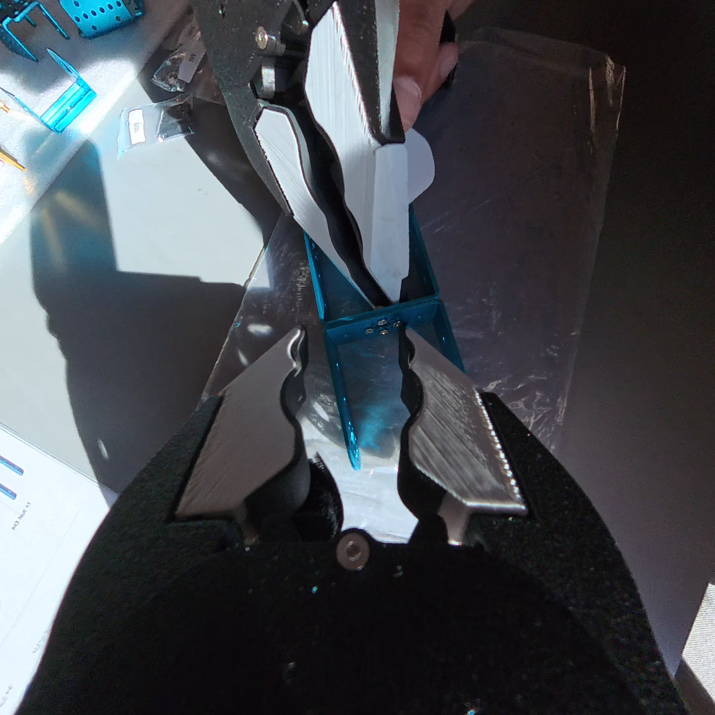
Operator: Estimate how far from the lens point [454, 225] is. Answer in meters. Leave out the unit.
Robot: 0.171
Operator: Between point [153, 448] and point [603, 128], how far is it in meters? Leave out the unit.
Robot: 0.309
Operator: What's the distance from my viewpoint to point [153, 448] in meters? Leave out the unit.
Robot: 0.160
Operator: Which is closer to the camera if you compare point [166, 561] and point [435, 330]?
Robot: point [166, 561]
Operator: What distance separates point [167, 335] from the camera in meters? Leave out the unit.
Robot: 0.176
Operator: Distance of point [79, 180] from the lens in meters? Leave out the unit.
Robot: 0.215
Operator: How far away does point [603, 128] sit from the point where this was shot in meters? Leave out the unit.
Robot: 0.173
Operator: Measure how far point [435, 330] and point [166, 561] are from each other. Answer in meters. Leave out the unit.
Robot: 0.135
